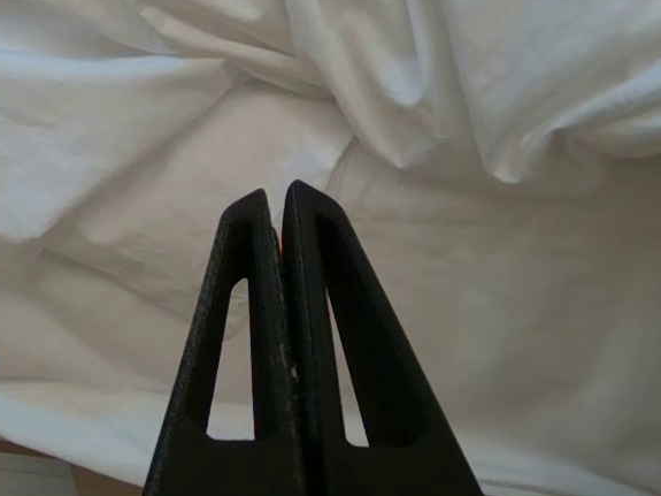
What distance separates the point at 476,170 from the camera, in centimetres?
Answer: 38.1 centimetres.
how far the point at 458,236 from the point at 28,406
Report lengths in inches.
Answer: They're about 12.7 inches apart.
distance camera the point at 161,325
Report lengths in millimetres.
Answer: Maybe 477 millimetres.
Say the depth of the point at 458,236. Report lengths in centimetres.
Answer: The camera is 42.6 centimetres from the point at 458,236.
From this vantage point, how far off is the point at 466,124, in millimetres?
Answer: Somewhere near 350 millimetres.
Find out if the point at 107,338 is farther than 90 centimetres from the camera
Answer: no
